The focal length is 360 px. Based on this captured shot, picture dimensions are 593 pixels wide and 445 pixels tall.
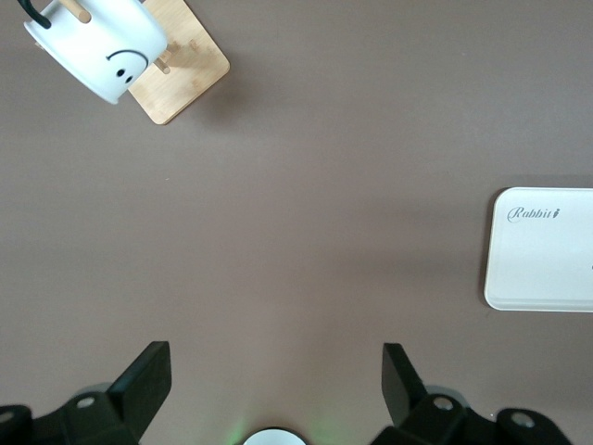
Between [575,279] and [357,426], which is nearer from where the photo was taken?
[575,279]

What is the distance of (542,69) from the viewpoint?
0.575m

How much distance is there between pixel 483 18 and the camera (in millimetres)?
564

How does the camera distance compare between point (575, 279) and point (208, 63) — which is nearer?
point (208, 63)

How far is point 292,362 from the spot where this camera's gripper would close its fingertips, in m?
0.554

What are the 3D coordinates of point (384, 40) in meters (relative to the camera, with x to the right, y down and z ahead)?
(0.136, -0.300, 0.575)

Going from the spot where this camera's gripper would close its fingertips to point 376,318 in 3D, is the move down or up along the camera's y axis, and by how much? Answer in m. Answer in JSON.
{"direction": "down", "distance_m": 0.107}

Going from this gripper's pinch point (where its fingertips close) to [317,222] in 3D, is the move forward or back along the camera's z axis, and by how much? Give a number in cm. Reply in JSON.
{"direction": "forward", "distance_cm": 46.7}

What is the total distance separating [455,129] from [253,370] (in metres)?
0.567

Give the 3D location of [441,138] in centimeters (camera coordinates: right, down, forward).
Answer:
(23.8, -14.7, 60.0)

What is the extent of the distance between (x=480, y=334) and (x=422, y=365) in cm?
12.1

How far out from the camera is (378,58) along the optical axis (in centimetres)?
58.0

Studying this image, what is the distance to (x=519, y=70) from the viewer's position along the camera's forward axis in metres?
0.576

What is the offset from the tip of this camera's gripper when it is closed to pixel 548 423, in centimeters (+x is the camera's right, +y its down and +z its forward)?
(7.7, -1.0, -6.9)

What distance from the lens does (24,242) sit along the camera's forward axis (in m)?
0.655

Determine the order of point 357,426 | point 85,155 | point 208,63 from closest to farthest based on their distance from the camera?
1. point 208,63
2. point 85,155
3. point 357,426

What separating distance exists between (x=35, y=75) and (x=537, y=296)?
955mm

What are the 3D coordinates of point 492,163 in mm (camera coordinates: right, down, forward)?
(327, -106, 604)

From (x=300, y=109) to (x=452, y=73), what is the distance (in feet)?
0.833

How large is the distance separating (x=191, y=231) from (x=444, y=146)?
461mm

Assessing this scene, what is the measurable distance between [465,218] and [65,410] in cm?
63.4

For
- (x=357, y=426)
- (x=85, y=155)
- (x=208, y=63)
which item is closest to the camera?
(x=208, y=63)

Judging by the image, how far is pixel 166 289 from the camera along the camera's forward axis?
2.175ft

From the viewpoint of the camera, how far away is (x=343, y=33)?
57.5 cm

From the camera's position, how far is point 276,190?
2.047 feet

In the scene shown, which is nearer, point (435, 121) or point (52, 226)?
point (435, 121)

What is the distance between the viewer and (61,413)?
0.101 m
